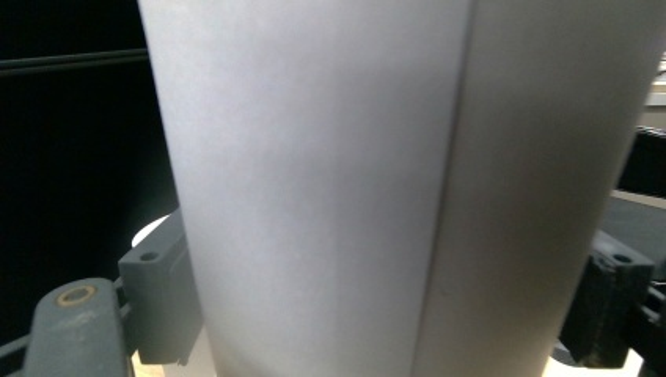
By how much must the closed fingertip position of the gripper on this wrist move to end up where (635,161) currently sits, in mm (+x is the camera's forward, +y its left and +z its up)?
(641, -665, 67)

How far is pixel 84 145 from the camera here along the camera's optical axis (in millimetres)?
1072

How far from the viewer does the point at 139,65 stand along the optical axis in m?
1.169

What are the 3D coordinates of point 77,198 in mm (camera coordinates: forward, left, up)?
(1075, 808, -34)

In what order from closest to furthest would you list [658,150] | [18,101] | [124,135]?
[658,150], [18,101], [124,135]

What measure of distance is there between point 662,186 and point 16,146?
163.3 cm

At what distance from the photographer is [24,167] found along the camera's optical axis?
3.189 feet

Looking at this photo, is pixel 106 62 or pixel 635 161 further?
pixel 106 62

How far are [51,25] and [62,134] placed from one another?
31.1cm

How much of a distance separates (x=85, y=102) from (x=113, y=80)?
0.375 ft

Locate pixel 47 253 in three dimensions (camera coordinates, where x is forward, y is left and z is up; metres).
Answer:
(1.032, 0.867, -0.200)

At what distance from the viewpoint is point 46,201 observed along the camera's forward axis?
1.016m

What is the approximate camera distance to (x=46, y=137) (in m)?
1.000

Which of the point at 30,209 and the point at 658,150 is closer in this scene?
the point at 658,150

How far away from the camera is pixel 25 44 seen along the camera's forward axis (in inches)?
37.49

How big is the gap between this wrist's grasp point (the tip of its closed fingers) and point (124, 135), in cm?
128.1

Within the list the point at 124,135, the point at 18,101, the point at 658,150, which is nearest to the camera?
the point at 658,150

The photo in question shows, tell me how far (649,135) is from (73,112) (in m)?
1.501

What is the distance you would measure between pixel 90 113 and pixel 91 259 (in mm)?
478

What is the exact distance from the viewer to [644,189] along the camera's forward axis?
0.778 metres

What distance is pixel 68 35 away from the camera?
101.7 cm

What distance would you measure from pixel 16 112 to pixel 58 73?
0.159m

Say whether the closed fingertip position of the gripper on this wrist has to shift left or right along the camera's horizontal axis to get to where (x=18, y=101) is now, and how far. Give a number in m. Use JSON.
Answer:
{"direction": "left", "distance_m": 0.886}

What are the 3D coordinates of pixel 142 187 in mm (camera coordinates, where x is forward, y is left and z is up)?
(1221, 683, 1)

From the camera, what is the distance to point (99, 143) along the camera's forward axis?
110.3cm
